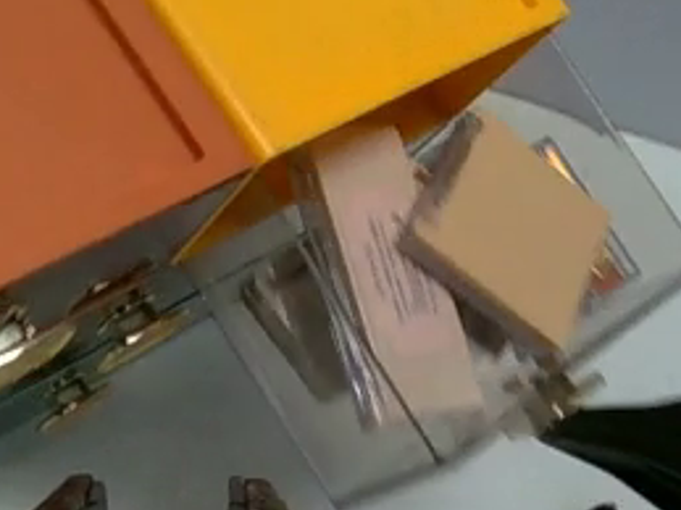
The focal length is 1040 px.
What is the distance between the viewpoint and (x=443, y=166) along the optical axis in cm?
36.9

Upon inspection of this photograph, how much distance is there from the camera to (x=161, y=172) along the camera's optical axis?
0.276 m

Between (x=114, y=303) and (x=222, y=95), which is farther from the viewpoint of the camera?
(x=114, y=303)

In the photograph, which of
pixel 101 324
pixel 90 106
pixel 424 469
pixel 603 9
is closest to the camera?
pixel 90 106

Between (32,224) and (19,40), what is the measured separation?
55mm

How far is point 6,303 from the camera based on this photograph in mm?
252

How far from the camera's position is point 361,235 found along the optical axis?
0.343 m

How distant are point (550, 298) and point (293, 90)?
0.115m

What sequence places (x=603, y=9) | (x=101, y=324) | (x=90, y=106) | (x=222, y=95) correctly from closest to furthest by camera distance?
(x=90, y=106)
(x=222, y=95)
(x=101, y=324)
(x=603, y=9)

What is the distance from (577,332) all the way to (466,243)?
5.5 cm

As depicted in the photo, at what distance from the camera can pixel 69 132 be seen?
0.266 metres

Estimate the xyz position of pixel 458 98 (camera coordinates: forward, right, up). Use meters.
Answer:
(0.402, 0.042, 0.057)

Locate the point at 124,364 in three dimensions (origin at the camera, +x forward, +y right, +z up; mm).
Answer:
(480, -102, -52)

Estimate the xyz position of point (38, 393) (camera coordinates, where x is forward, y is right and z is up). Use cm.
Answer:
(41.2, -12.5, -5.6)

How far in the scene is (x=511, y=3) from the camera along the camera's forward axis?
386 millimetres

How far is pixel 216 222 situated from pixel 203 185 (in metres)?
0.062

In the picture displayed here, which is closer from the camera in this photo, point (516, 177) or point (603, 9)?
point (516, 177)

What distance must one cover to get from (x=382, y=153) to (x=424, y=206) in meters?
0.025

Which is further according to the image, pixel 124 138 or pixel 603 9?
pixel 603 9

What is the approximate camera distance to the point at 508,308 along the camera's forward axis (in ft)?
1.141

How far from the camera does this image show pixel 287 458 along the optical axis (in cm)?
53.0

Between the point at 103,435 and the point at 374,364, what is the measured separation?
204 mm

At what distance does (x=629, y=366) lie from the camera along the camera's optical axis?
693 millimetres
